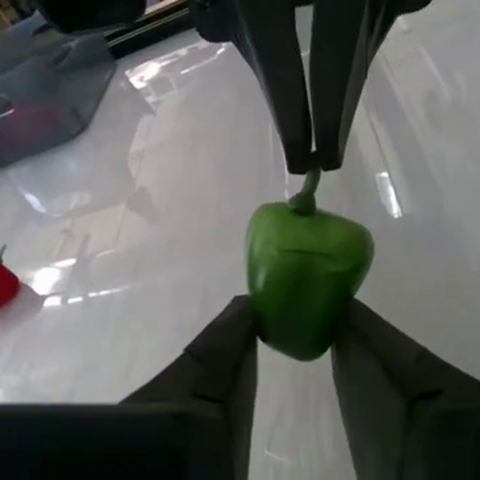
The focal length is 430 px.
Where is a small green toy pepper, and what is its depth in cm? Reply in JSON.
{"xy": [307, 274], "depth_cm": 8.8}
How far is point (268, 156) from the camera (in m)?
0.28
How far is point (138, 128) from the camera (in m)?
0.39
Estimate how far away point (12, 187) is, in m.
0.41
